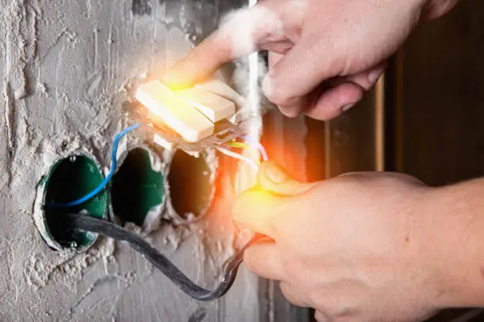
[request] Depth of the round hole in wall at [68, 190] from the viewer?
[reply] 58.3 centimeters
[request] Taking 100 centimeters as the threshold, is the white wire at [239, 157] beyond it from the camera?
[reply] no
[request] How far into the scene is the wire bundle, counting from the camera?
[reply] 58.6 centimeters
[request] Where along the depth axis is the blue wire at [106, 178], counting from the camera?
[reply] 58.6 centimeters
[request] Which one is closer to the lens, point [141, 202] or point [286, 211], in this image?
[reply] point [286, 211]
[request] How far does the camera sit from point [7, 34]?
[reply] 52.2 centimeters
[request] what is distance between the round hole in wall at [68, 190] and the white plastic switch plate at [174, 111]
[reply] 9.6 centimeters
[request] What's the z-distance of the white plastic switch plate at [174, 111] from the camera?
[reply] 56.5 centimeters
